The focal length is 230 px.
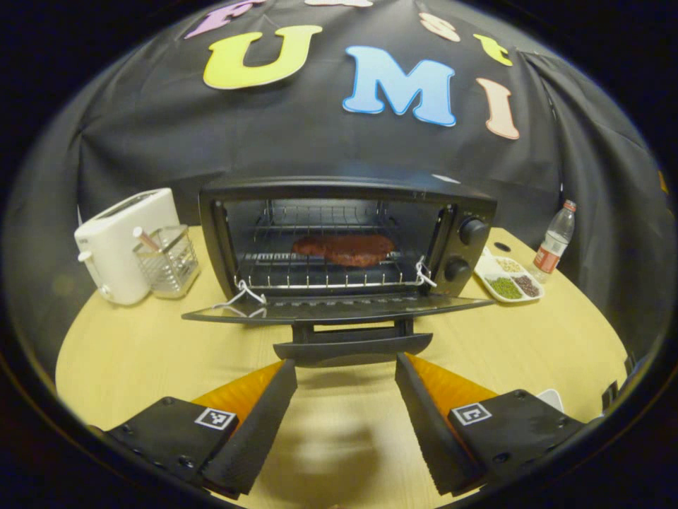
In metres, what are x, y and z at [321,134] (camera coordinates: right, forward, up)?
(-0.046, 0.531, 0.367)

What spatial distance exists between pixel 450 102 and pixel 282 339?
848 mm

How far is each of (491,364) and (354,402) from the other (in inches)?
7.84

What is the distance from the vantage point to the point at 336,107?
492 millimetres

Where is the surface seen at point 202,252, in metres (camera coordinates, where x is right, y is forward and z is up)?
(-0.323, 0.465, 0.008)

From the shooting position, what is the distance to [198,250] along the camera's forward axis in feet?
1.549

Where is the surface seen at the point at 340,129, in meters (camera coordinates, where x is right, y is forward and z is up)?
(0.005, 0.530, 0.386)

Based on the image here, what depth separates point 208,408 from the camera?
6.4 centimetres

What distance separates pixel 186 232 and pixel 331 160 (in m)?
0.429

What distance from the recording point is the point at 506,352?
0.792 feet

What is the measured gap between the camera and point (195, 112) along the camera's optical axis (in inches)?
16.09

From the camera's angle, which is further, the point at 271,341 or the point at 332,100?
the point at 332,100

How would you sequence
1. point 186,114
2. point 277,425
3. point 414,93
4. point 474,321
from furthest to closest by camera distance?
point 414,93
point 186,114
point 474,321
point 277,425

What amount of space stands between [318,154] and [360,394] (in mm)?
609

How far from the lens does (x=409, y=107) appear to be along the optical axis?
0.510m

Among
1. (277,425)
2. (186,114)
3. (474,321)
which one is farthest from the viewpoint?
(186,114)

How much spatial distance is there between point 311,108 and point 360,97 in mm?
140

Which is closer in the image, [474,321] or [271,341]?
[271,341]

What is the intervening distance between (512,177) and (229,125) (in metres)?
1.012

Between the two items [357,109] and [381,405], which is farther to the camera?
[357,109]

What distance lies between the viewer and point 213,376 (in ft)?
0.671

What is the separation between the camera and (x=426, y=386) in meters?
0.095

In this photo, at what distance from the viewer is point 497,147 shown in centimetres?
59.4
